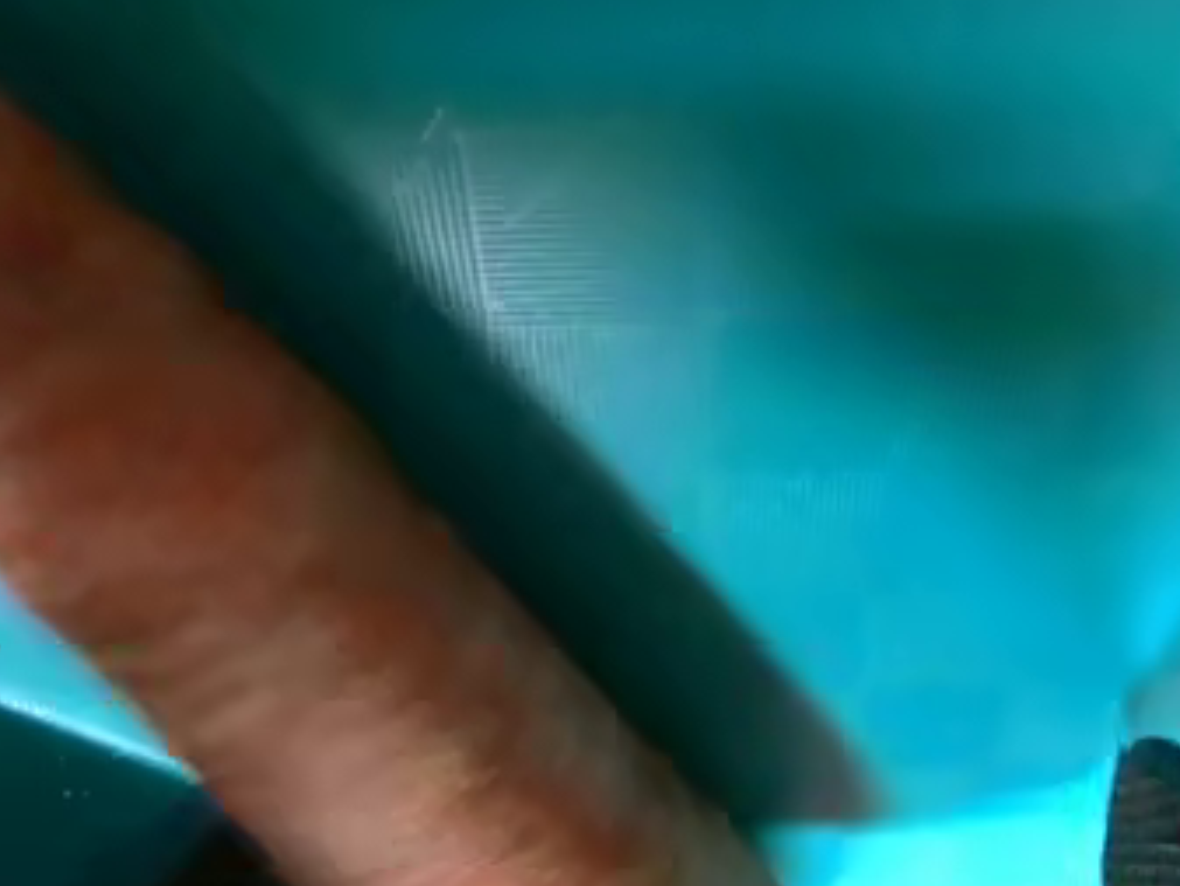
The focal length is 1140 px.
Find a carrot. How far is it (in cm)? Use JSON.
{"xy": [1, 327], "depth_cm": 5.6}
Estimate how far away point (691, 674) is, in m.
0.087
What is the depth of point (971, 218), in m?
0.065
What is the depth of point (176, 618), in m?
0.062
